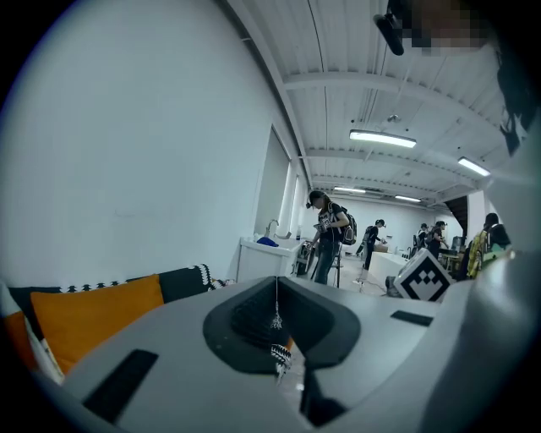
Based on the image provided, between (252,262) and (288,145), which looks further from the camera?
(288,145)

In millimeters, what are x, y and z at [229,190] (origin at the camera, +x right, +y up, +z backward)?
(-338, 205, -974)

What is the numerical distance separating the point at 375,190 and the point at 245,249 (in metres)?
4.768

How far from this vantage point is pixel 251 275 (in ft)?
3.728

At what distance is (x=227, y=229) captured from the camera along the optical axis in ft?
3.307

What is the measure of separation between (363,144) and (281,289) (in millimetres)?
3271

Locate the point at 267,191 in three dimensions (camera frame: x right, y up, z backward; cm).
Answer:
(-7.2, 39.5, -199.3)

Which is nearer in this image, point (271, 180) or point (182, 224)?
point (182, 224)

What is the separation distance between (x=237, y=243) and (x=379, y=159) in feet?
11.114

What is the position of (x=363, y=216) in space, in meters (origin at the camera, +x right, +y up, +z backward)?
(3.143, -0.016, -3.876)

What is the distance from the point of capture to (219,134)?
30.55 inches

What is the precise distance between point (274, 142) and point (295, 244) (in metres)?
1.715

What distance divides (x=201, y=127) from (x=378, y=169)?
13.710 ft

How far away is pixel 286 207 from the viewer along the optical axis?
9.755 feet

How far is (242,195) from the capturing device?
3.732 feet

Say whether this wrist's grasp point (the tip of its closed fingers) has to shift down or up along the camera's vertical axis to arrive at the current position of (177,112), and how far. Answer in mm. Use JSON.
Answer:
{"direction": "up", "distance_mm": 604}

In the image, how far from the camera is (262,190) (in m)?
1.825

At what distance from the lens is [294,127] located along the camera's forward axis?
1948mm

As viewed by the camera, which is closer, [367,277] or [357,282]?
[357,282]

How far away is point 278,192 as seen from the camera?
2484 mm

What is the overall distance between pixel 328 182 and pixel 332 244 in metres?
3.103

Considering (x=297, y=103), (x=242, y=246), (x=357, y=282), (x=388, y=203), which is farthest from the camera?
(x=388, y=203)

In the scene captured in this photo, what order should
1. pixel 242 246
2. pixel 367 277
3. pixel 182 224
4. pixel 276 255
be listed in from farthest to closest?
1. pixel 367 277
2. pixel 242 246
3. pixel 276 255
4. pixel 182 224

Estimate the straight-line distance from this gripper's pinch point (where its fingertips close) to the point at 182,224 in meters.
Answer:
0.729

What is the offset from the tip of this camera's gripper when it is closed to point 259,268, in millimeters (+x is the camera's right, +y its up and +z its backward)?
(-127, -423, -1005)

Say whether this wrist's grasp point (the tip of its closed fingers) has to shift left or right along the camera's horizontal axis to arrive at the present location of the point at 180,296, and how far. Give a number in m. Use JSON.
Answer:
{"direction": "left", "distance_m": 0.485}

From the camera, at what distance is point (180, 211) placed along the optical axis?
613 millimetres
